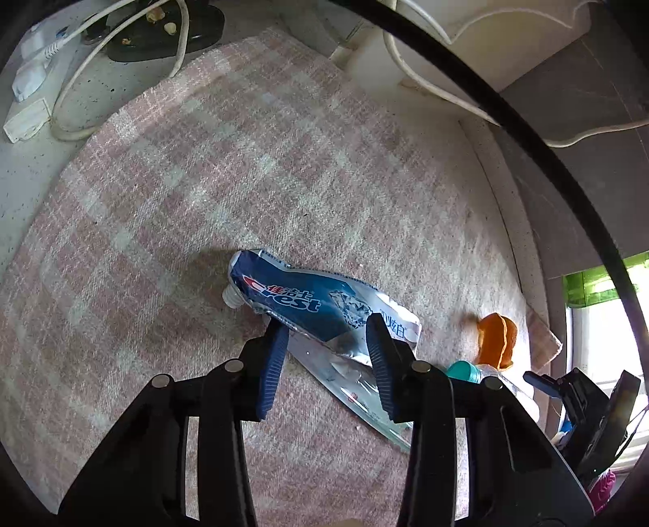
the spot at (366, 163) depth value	21.6 centimeters.
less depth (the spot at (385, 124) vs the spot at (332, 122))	The spot at (332, 122).
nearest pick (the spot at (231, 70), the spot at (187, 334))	The spot at (187, 334).
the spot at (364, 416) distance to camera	16.2 centimeters.
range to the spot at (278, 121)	18.3 centimeters.
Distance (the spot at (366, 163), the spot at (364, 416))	21.5 centimeters.
